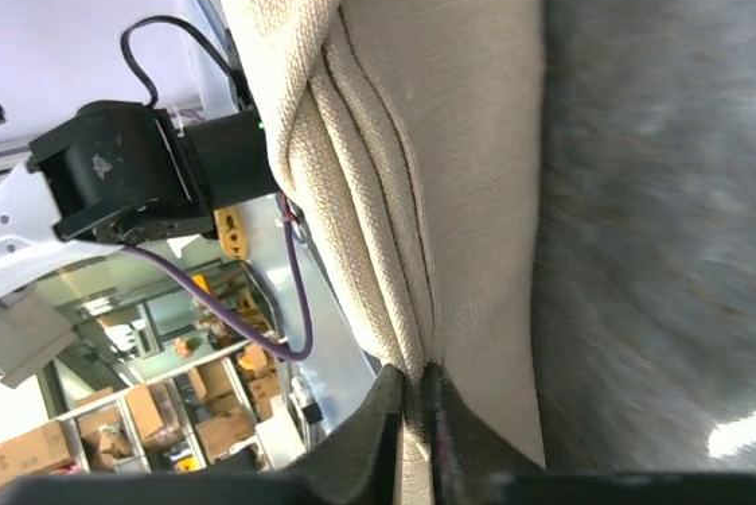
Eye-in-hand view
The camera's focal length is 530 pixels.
Give me the fingertip distance to the cloth near column 396, row 88. 76mm
